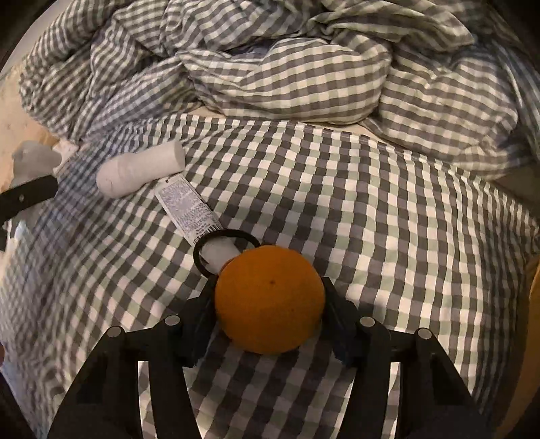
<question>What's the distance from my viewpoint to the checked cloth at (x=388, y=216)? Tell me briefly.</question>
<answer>Close to 14.0 cm.</answer>
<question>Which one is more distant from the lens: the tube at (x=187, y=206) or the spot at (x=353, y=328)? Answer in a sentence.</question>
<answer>The tube at (x=187, y=206) is further away.</answer>
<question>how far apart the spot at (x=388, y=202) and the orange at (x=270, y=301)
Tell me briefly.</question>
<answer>12.3 cm</answer>
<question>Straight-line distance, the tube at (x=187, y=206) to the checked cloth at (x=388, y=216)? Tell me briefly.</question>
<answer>Roughly 15.6 cm in a straight line.</answer>
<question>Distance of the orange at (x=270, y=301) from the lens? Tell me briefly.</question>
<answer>Looks like 8.5 cm.</answer>
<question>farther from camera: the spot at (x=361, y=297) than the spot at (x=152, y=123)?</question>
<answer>nope</answer>
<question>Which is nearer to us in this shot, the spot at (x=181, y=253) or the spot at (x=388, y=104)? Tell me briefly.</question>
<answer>Going with the spot at (x=181, y=253).</answer>
